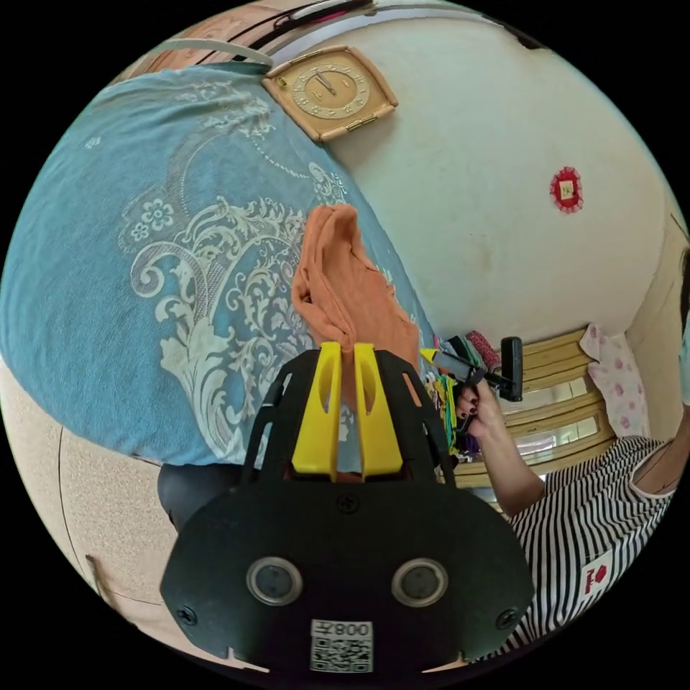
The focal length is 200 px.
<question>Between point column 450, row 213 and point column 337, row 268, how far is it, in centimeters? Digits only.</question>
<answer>90.5</answer>
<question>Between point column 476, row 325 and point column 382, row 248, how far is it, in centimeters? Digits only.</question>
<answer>127.9</answer>
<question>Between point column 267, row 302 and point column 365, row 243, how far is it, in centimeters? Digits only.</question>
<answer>55.1</answer>
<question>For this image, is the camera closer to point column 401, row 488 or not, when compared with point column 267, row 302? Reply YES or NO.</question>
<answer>YES</answer>
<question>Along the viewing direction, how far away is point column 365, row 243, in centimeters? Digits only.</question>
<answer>67.1</answer>
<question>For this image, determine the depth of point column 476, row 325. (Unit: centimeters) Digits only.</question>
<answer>160.0</answer>
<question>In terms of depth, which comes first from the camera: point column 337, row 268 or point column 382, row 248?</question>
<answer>point column 337, row 268</answer>
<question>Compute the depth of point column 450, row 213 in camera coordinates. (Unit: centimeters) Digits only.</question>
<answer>84.1</answer>
